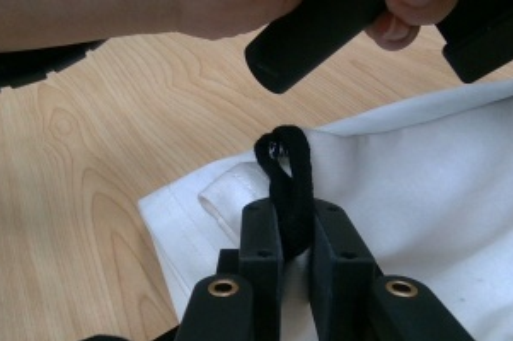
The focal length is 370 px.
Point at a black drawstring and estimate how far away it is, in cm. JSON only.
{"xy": [287, 195], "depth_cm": 10.1}
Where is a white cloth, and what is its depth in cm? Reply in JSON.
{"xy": [452, 169], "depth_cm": 13.2}
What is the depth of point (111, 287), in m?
0.19
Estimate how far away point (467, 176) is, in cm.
13.3
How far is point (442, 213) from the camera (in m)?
0.13
